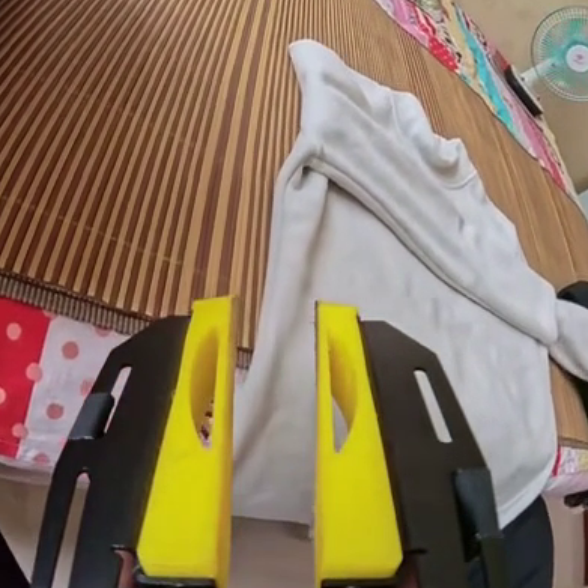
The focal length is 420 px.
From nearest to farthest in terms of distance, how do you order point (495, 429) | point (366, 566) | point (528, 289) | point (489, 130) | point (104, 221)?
point (366, 566) < point (104, 221) < point (495, 429) < point (528, 289) < point (489, 130)

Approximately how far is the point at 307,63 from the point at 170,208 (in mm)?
272

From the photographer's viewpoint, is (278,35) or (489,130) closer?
(278,35)

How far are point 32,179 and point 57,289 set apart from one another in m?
0.072

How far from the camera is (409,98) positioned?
53.7cm

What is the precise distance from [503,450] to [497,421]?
3.5 centimetres

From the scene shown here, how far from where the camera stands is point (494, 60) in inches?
57.45

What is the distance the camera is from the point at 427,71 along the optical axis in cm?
80.1

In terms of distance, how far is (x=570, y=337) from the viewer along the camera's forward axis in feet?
2.005

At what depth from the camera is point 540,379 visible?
0.528 metres

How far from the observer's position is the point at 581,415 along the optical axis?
684 mm

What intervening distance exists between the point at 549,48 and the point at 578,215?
698 millimetres

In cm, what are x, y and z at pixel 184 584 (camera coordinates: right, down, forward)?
(-1.8, 4.7, 5.7)

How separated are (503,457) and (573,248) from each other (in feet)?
2.900

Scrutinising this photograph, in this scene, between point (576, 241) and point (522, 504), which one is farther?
point (576, 241)

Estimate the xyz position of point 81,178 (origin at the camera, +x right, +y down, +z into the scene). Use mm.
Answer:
(-132, -73, 241)

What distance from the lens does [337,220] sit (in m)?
0.379

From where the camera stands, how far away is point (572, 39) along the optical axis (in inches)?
49.39

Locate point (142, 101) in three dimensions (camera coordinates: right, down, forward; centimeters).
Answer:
(-11.5, -14.7, 29.3)

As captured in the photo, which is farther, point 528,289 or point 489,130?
point 489,130

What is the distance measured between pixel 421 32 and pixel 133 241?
3.292 feet

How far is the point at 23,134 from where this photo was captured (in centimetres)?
22.4

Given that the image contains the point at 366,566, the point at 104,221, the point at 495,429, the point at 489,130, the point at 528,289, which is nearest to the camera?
the point at 366,566
